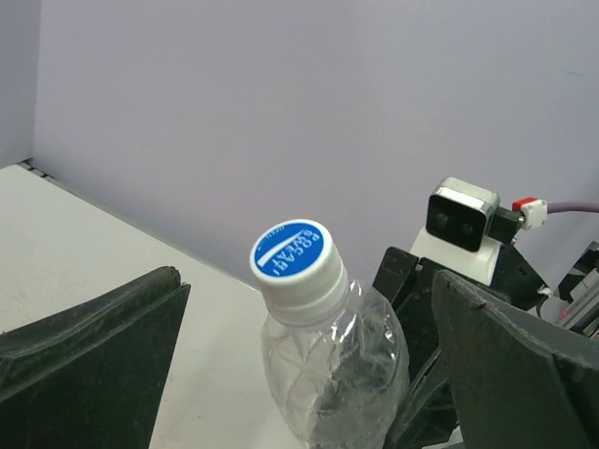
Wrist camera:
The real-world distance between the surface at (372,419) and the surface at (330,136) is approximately 56 cm.
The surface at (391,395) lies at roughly 17 cm from the camera.
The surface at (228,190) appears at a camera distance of 78 cm.
